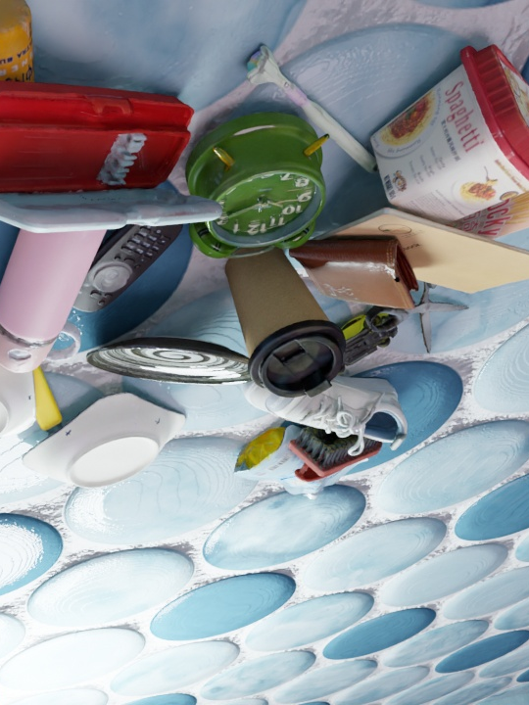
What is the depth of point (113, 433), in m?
1.02
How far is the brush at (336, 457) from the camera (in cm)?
115.4
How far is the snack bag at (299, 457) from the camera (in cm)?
120.8
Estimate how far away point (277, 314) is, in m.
0.79
